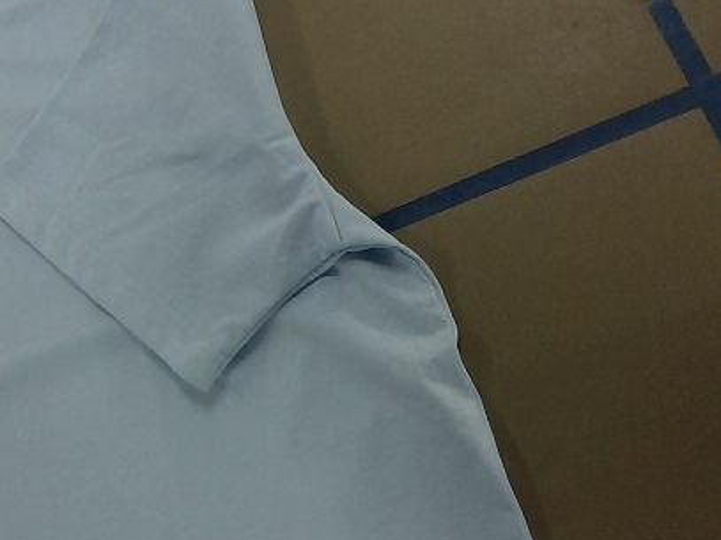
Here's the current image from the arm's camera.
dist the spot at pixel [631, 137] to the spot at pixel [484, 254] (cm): 7.7
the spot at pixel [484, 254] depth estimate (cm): 35.7
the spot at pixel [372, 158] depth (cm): 37.9
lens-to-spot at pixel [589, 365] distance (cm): 33.8
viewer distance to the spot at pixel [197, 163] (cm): 39.8
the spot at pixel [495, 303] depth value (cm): 35.2
